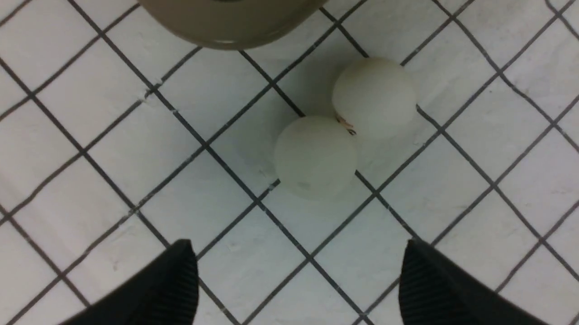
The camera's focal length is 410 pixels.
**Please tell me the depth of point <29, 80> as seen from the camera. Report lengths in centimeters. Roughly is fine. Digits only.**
21

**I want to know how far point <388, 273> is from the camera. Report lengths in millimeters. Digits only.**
209

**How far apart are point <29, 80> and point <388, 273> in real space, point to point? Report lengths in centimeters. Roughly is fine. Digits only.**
21

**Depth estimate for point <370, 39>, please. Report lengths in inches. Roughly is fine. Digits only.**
9

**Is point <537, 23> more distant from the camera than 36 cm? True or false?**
false

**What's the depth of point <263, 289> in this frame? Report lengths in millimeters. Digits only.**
205

